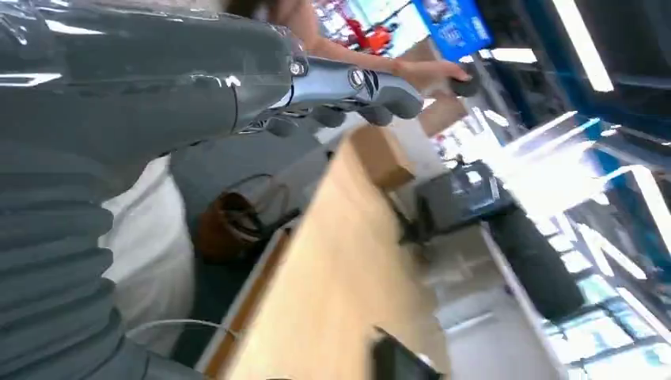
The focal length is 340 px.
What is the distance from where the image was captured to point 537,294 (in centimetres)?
84.8

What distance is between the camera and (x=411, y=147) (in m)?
1.538

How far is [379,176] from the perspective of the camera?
133.7 cm

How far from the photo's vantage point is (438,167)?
157.3 centimetres

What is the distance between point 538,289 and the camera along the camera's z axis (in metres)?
0.847

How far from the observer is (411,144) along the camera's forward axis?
1.534 meters

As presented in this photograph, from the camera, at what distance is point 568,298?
854mm
